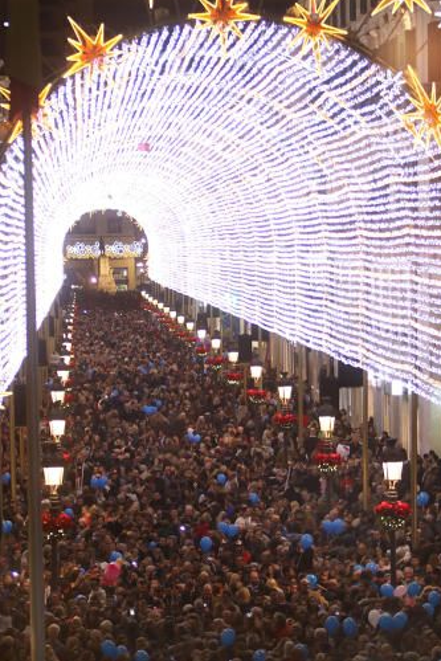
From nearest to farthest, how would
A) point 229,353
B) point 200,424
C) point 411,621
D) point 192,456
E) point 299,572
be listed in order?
1. point 411,621
2. point 299,572
3. point 192,456
4. point 200,424
5. point 229,353

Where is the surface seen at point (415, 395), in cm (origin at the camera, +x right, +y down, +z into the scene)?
(265, 88, 2709)

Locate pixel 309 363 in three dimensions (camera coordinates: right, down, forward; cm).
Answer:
(246, 92, 5515)

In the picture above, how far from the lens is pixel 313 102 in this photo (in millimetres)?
33478

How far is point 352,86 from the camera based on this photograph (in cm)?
2993

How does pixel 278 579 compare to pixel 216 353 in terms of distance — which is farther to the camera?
pixel 216 353

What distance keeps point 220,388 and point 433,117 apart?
25.7 meters

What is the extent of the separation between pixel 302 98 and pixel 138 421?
33.5 feet

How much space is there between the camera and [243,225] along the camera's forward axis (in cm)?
5303

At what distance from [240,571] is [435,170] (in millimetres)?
8758

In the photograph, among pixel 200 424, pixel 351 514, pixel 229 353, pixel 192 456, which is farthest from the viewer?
pixel 229 353

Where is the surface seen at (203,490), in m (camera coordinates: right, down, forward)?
(-0.25, 2.35, 29.27)

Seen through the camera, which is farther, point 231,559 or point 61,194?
point 61,194

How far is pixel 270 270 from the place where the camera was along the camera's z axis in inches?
1912

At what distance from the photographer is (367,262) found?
35220 mm

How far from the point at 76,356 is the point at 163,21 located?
38482 mm

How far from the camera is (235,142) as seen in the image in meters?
44.0

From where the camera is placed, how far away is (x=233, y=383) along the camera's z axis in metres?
48.5

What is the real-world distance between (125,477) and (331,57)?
7.33 m

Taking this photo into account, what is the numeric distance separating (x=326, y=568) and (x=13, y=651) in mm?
6193

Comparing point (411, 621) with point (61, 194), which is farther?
point (61, 194)

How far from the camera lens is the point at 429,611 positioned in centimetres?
1899

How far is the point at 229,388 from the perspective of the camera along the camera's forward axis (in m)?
47.6
